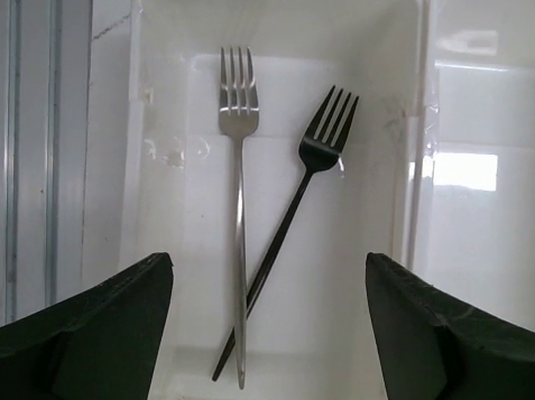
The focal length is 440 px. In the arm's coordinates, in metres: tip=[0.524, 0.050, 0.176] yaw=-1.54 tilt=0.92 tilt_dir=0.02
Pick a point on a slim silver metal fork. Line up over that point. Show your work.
Slim silver metal fork: pixel (239, 220)
Going straight down, the gripper lands at: (271, 244)
Error right in the image: about -0.021 m
Error up in the image: about 0.017 m
Image right, in the arm's axes = (cos(yaw), sin(yaw)) = (cos(-1.54), sin(-1.54)) = (0.031, -1.000)
Image up, in the arm's axes = (-sin(yaw), cos(yaw)) = (1.000, 0.031)
Move = error right * image right + error up * image up = -0.021 * (0.031, -1.000) + 0.017 * (1.000, 0.031) = (0.016, 0.022) m
New position = tip + move = (0.524, 0.050) + (0.016, 0.022) = (0.540, 0.072) m
Length of the move = sqrt(0.016^2 + 0.022^2) = 0.027 m
Lined up before moving (within 0.02 m)? 0.027 >= 0.02, so no
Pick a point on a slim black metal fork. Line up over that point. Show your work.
Slim black metal fork: pixel (302, 186)
Going straight down, the gripper lands at: (271, 244)
Error right in the image: about 0.021 m
Error up in the image: about 0.038 m
Image right, in the arm's axes = (cos(yaw), sin(yaw)) = (cos(-1.54), sin(-1.54)) = (0.031, -1.000)
Image up, in the arm's axes = (-sin(yaw), cos(yaw)) = (1.000, 0.031)
Move = error right * image right + error up * image up = 0.021 * (0.031, -1.000) + 0.038 * (1.000, 0.031) = (0.039, -0.020) m
New position = tip + move = (0.524, 0.050) + (0.039, -0.020) = (0.563, 0.030) m
Length of the move = sqrt(0.039^2 + (-0.020)^2) = 0.044 m
Lined up before moving (within 0.02 m)? 0.044 >= 0.02, so no
